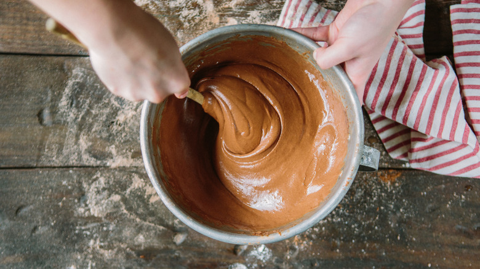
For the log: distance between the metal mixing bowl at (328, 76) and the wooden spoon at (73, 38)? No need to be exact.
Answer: 292 millimetres
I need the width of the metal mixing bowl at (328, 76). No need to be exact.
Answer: 256 millimetres
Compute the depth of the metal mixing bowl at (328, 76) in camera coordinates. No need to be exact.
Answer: 455 millimetres
